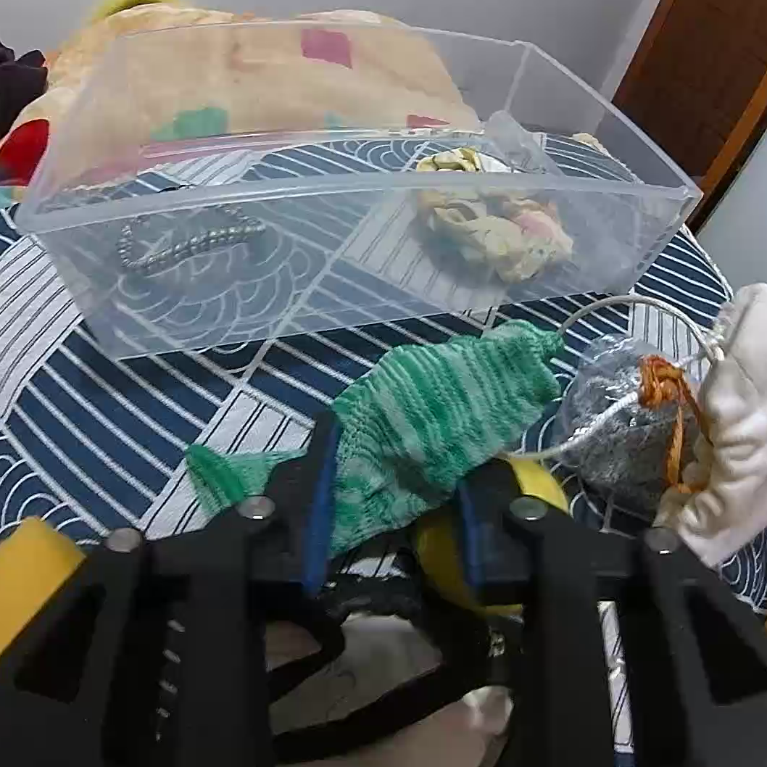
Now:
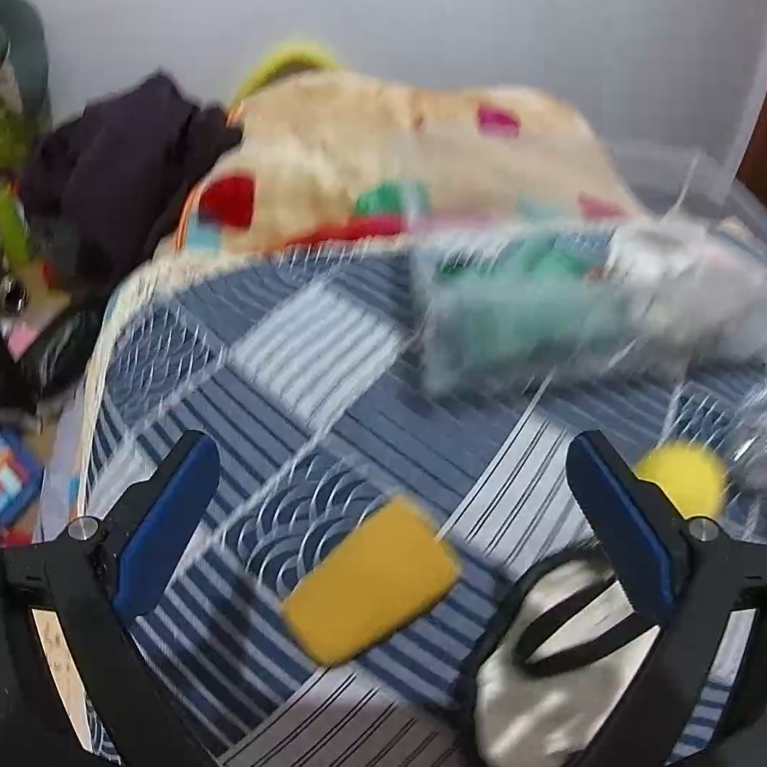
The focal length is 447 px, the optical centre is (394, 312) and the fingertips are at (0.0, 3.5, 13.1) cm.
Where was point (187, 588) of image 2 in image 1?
out of view
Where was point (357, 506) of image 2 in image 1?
[30, 509]
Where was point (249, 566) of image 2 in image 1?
out of view
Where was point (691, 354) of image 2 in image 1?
[514, 286]
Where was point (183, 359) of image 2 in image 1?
out of view
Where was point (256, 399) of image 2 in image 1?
out of view
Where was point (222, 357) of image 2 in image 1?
out of view
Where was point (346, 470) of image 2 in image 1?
[24, 463]
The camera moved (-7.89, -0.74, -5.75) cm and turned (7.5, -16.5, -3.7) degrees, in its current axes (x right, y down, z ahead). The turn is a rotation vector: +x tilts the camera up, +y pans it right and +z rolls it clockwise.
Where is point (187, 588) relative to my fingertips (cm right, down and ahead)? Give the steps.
In image 1: out of view, so can't triangulate
Depth ≈ 14.7 cm
Right of the camera ≈ -8.8 cm
Down from the camera ≈ 11.7 cm
Offset = (right, down, depth) − fingertips = (-8.8, 11.7, 14.7) − (0.0, 3.5, 13.1) = (-8.8, 8.2, 1.6) cm
Is that point where the fingertips would close? no
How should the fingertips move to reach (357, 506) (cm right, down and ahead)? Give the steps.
In image 1: (30, 509)
Lens distortion: too large to triangulate
Depth ≈ 18.0 cm
Right of the camera ≈ -1.6 cm
Down from the camera ≈ 8.4 cm
Offset = (right, down, depth) − fingertips = (-1.6, 8.4, 18.0) − (0.0, 3.5, 13.1) = (-1.6, 4.9, 4.9) cm
Is that point where the fingertips would close? no
